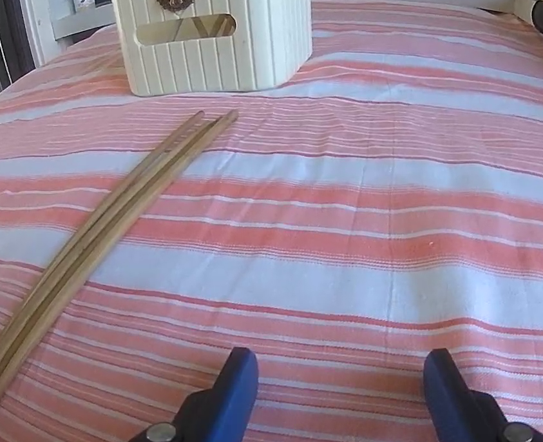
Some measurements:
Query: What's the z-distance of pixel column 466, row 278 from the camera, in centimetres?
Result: 13.9 cm
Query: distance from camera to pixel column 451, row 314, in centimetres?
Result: 12.8 cm
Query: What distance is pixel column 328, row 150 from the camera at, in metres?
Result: 0.224 m
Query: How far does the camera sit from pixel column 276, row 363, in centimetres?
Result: 12.5 cm
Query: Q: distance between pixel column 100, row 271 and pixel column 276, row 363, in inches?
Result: 3.8 in
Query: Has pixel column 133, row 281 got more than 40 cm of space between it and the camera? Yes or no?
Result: No
